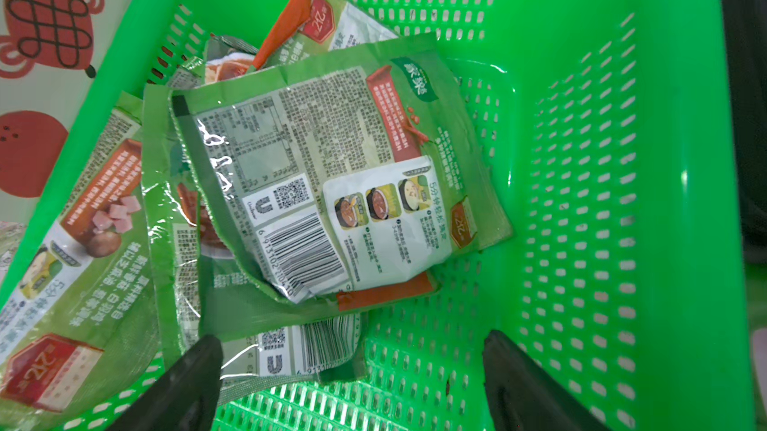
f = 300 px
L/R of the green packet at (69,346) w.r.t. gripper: Left
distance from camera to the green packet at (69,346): 5 inches
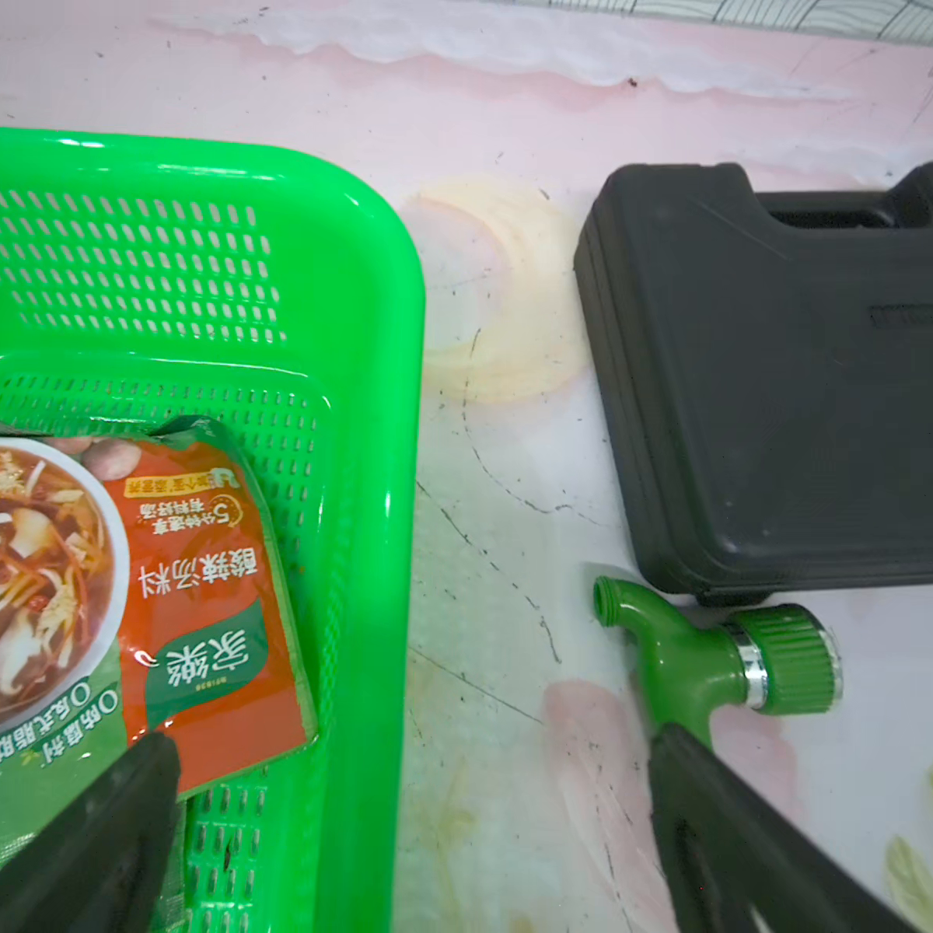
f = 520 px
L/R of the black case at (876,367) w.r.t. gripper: Right
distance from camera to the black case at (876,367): 8 inches
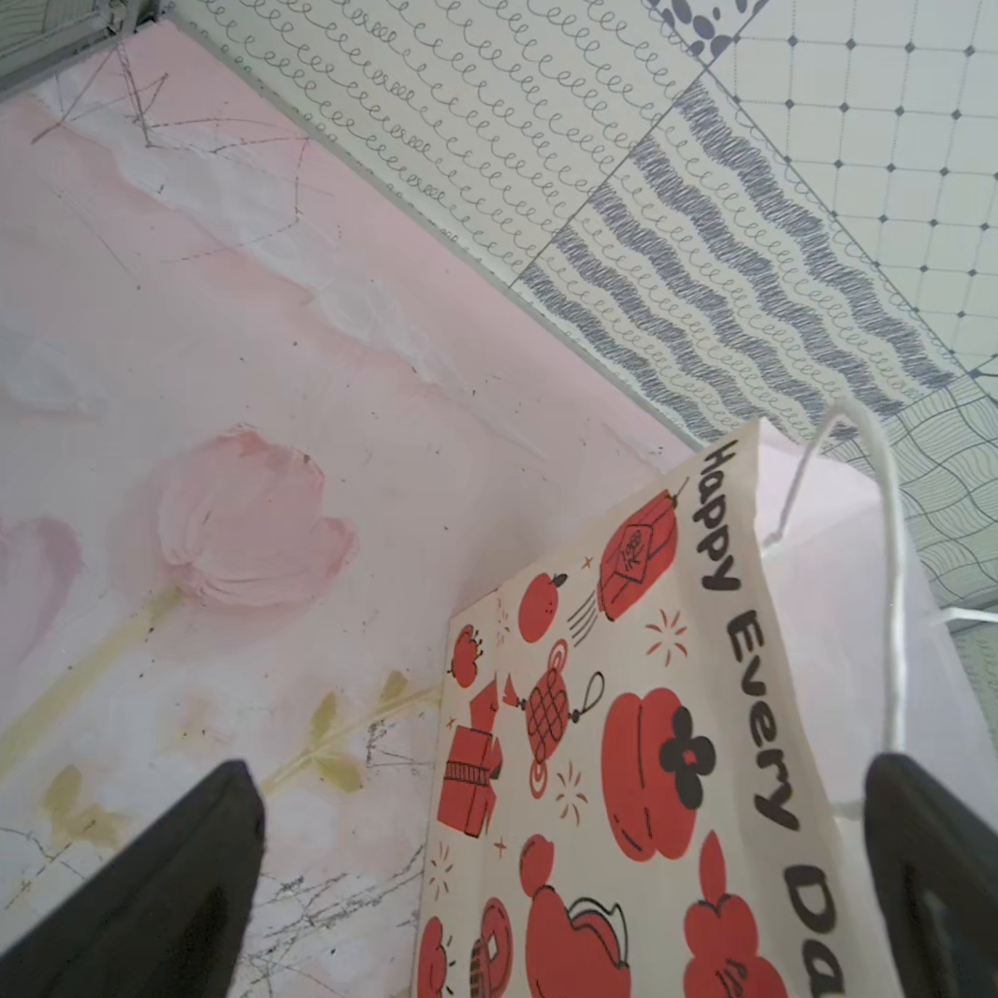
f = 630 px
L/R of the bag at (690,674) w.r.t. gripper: Right
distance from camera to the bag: 9 inches
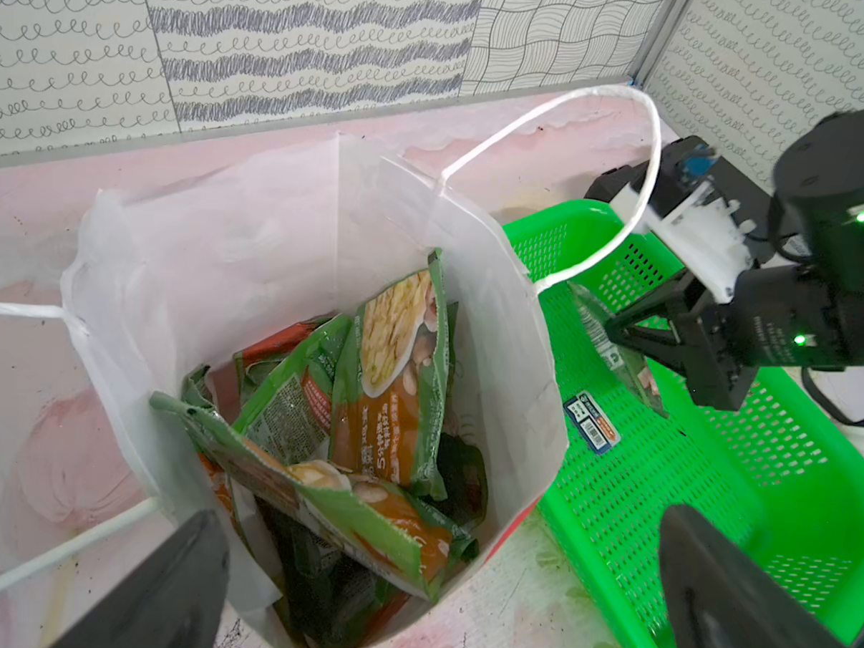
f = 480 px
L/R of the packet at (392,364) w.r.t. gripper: Left
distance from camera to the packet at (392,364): 11 inches
